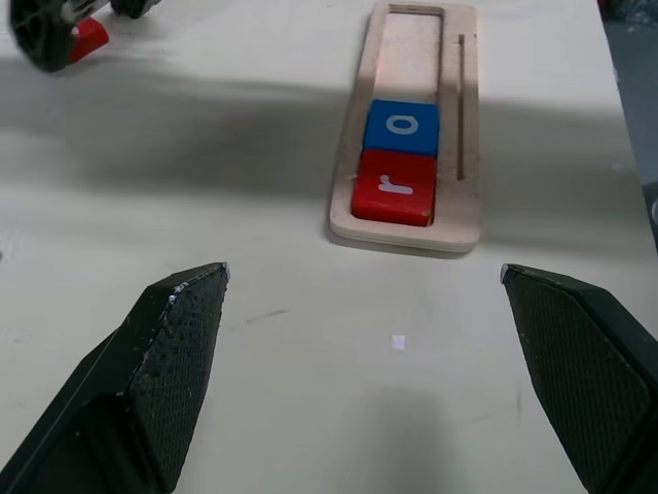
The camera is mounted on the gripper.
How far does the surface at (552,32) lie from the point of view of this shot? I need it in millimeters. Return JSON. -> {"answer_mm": 236}
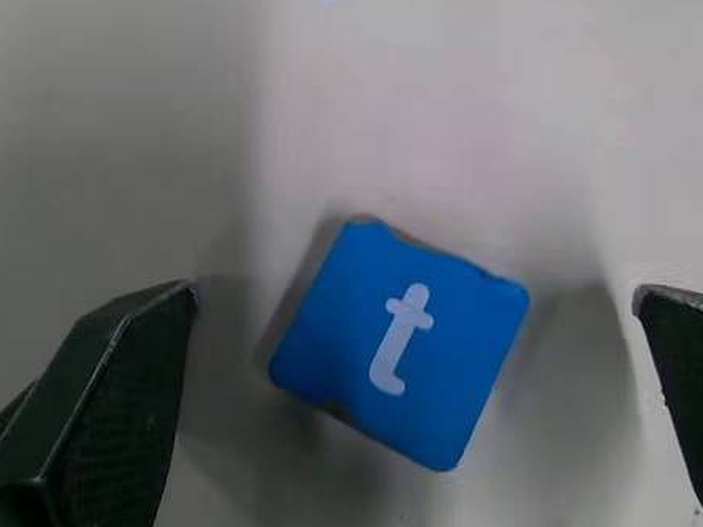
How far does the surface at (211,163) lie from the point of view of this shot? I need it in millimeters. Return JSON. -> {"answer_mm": 106}
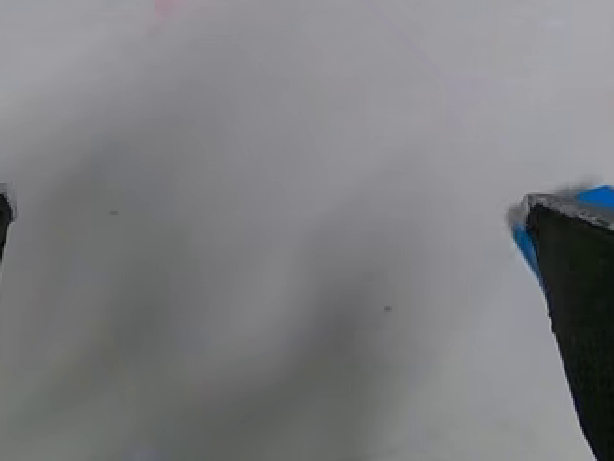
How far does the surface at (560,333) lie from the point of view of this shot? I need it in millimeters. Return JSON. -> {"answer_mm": 101}
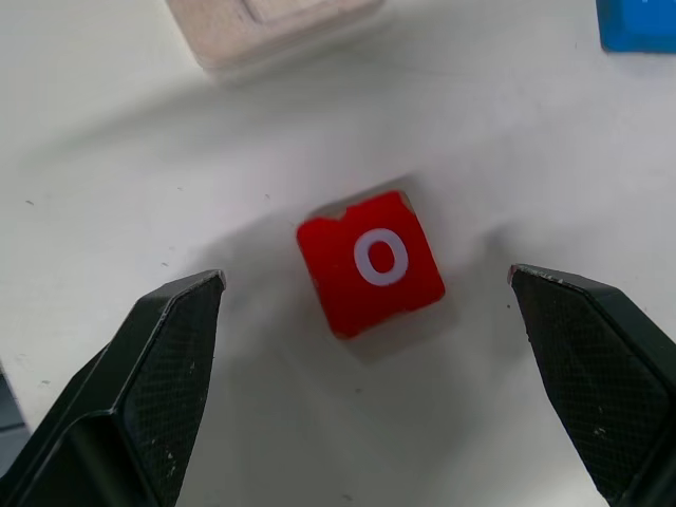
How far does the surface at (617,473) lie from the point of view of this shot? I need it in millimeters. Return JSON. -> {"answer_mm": 66}
